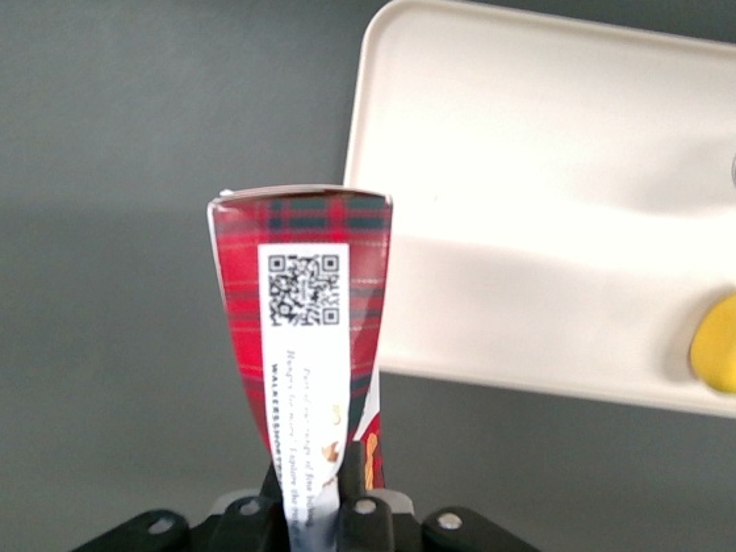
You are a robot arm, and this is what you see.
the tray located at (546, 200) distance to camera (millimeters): 386
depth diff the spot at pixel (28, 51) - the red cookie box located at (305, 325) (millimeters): 247
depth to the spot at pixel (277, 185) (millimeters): 381
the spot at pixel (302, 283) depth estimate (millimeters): 108
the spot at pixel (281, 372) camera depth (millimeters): 109
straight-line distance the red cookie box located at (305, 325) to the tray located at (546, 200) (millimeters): 321
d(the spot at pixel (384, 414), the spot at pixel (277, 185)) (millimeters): 205
